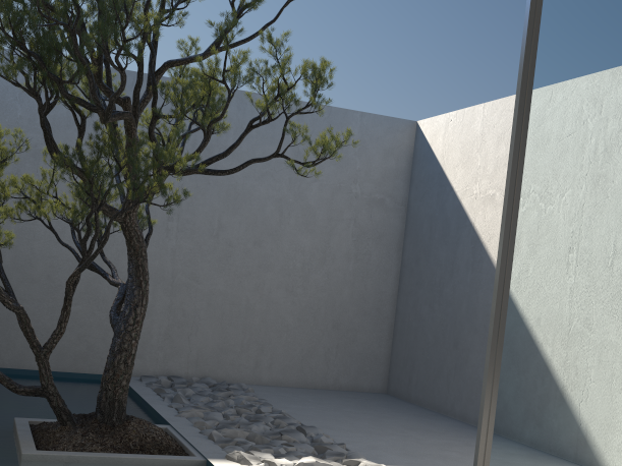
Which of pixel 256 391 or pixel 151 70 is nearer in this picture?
pixel 151 70

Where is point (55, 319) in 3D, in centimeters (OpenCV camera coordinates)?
(-227, 77, 789)

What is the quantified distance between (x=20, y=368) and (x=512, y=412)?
601 centimetres

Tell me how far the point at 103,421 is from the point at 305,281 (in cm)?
385

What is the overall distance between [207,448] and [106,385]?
71cm

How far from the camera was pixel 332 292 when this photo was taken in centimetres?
883

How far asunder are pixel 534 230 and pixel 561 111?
14.5 inches

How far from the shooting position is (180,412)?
6.39 metres

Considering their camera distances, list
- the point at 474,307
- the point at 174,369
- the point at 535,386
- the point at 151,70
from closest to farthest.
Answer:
the point at 535,386 → the point at 151,70 → the point at 474,307 → the point at 174,369

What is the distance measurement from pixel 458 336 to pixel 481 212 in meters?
1.09

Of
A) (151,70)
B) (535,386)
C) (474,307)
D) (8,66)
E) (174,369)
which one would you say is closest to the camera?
(535,386)

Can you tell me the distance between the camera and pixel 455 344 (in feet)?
25.9

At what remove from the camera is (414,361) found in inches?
337

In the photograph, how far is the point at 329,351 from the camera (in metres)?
8.81

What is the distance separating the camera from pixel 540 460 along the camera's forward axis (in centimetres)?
275

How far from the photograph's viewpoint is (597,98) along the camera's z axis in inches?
111

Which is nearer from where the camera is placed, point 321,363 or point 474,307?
point 474,307

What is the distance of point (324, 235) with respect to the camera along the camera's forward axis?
28.9ft

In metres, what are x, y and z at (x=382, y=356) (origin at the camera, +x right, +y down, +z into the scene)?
(0.71, 1.24, 9.01)

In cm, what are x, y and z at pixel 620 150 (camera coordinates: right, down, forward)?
(96, -25, 286)

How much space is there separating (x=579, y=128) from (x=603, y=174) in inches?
6.4

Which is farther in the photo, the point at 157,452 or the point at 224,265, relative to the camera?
the point at 224,265

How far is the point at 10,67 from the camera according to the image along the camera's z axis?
4193 millimetres
